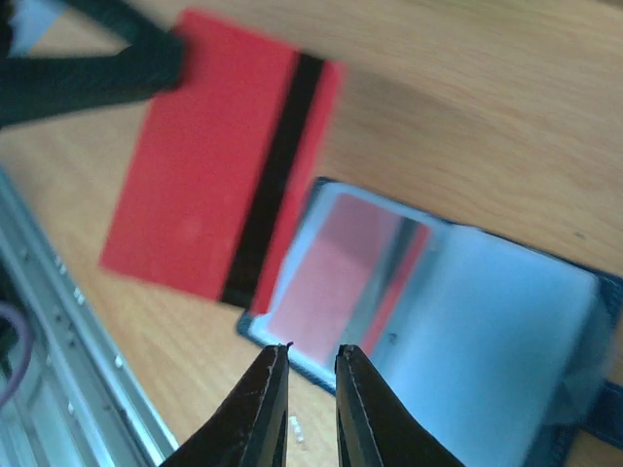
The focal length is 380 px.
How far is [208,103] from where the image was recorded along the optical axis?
0.114 m

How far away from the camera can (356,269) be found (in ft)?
0.634

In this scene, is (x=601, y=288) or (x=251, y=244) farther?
(x=601, y=288)

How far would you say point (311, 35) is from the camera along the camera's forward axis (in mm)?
281

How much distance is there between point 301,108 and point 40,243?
1.019ft

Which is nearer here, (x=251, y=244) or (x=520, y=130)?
(x=251, y=244)

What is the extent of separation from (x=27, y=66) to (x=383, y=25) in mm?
224

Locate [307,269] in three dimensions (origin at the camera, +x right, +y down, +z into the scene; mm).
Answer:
(-1, 20, 203)

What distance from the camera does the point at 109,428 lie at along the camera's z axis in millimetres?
235

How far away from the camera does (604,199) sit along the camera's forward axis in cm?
17.1

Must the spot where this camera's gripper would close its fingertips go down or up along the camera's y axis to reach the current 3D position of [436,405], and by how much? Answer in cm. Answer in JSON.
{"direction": "down", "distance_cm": 3.9}

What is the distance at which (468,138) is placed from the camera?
0.207 meters

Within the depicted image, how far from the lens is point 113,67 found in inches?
4.13

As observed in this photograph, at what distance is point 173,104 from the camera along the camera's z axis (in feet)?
0.369

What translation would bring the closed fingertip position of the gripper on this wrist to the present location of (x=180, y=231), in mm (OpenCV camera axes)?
(-39, -34, 18)

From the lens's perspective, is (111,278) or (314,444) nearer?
(314,444)

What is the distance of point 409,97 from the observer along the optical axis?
0.754 ft

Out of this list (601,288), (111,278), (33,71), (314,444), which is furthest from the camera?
(111,278)

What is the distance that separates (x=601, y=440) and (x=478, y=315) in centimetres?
6.0

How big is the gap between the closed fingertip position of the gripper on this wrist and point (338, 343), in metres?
0.092

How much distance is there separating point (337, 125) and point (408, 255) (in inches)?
4.00

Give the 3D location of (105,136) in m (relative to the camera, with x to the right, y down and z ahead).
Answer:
(-0.180, -0.084, 0.337)

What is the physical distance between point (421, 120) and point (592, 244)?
0.351 feet

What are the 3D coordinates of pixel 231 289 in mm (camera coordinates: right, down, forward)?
(-24, 18, 116)

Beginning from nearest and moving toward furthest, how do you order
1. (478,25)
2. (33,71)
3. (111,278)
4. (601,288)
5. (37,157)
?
(33,71)
(601,288)
(478,25)
(111,278)
(37,157)

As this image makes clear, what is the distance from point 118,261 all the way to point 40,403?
0.220m

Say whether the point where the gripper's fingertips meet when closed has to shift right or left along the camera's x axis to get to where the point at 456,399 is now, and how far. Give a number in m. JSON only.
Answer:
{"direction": "right", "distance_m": 0.060}
